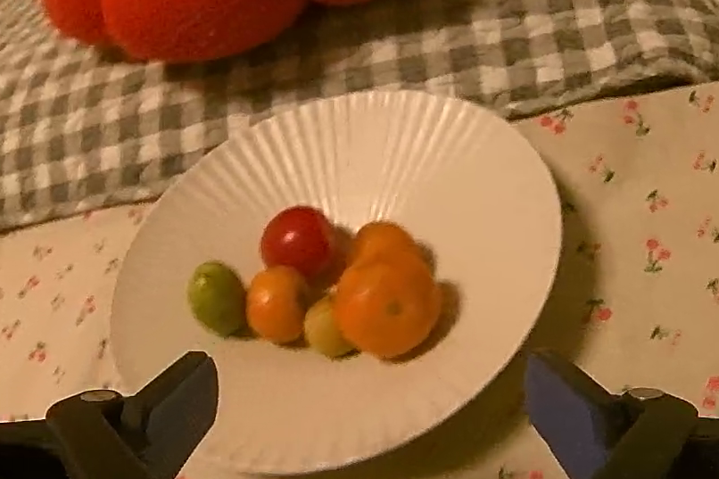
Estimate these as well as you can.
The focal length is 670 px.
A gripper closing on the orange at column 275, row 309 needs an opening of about 2.7 cm.
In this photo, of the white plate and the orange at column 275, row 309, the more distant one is the white plate.
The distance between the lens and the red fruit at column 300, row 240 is 31.0 cm.
